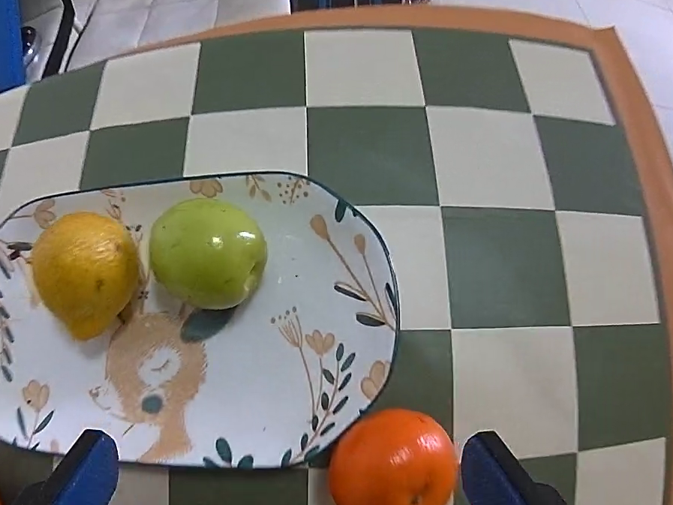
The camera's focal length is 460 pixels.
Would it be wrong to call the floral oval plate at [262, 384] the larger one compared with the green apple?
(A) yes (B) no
(B)
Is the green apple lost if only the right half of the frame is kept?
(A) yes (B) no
(A)
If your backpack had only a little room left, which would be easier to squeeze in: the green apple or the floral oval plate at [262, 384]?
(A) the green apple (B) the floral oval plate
(A)
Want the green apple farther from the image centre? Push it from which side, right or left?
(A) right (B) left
(A)
